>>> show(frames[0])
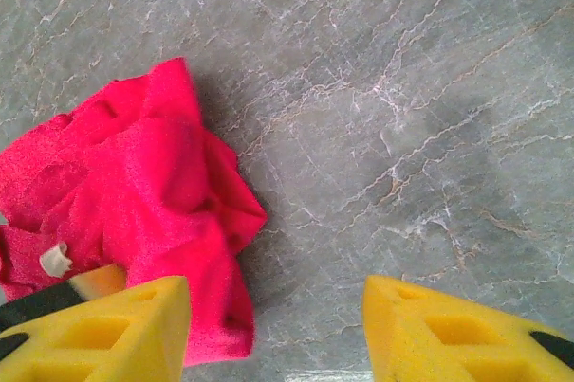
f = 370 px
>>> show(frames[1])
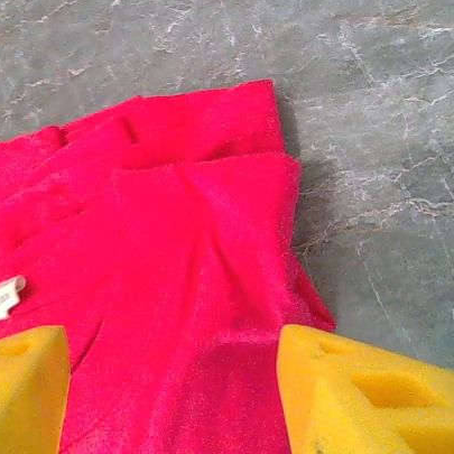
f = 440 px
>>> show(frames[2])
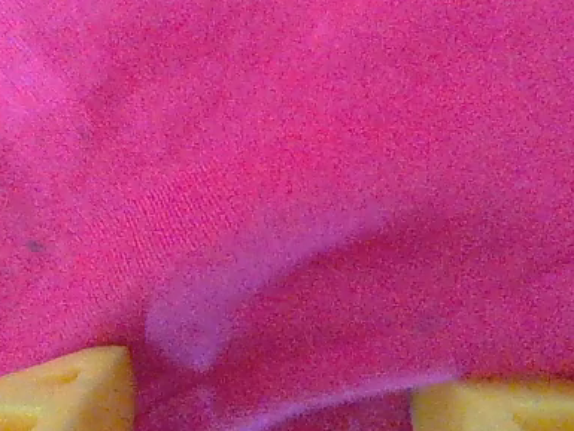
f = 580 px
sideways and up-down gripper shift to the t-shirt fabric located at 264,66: 1 mm left / 45 mm up
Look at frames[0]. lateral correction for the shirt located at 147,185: 64 mm left
